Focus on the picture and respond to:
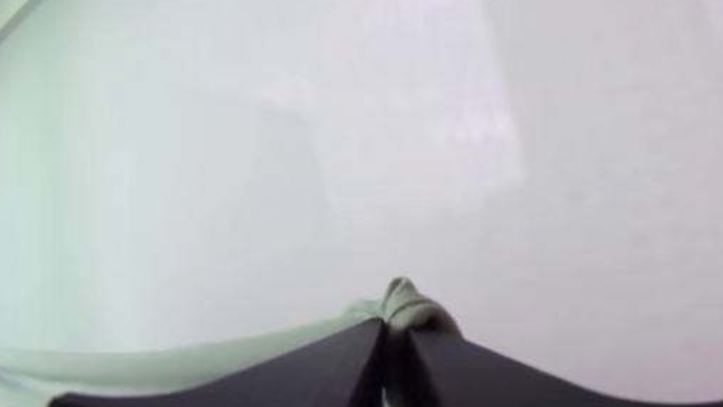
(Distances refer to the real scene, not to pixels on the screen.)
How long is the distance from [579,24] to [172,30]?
537 millimetres

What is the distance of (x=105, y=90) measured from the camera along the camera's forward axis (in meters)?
0.704

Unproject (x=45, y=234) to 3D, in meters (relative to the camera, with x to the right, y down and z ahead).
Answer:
(-0.596, 0.058, 0.783)

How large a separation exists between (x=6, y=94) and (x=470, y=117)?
1008mm

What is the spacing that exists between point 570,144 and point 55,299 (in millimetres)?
873

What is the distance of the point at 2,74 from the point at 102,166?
0.531 m

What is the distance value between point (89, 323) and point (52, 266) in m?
0.149

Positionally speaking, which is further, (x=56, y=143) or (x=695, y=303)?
(x=56, y=143)

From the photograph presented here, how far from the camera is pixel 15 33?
87.6cm

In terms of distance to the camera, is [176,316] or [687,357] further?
[176,316]

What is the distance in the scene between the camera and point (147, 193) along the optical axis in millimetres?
654

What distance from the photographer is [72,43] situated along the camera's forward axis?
0.755 meters

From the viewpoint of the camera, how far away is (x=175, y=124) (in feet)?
2.076

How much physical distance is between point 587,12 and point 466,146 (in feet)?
0.620

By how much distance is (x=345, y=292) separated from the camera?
52.8 centimetres

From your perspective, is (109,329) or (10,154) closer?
(109,329)

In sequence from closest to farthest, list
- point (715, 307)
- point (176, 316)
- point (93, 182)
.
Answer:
point (715, 307), point (176, 316), point (93, 182)

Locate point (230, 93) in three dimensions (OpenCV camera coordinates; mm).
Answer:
(-165, -138, 593)

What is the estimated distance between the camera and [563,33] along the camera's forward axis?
17.30 inches

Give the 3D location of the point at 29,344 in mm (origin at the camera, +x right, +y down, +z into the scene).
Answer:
(-704, 294, 830)

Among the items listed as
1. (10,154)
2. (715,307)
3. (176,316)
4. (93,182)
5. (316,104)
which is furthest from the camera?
(10,154)

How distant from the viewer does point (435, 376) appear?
6.4 cm

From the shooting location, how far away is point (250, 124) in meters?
0.580
